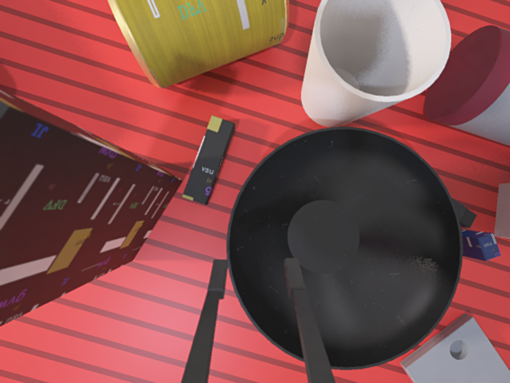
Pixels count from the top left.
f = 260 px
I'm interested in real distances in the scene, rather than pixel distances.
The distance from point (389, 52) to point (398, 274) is 0.168 m.
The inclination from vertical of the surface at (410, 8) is 8 deg.
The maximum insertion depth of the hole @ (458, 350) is 0.007 m.
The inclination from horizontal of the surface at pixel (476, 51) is 90 deg.
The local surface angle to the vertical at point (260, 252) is 49 deg.
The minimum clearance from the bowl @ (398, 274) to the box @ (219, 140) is 0.037 m.
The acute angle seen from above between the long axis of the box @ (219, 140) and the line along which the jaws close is 70 deg.
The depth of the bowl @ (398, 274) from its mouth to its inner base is 0.050 m.
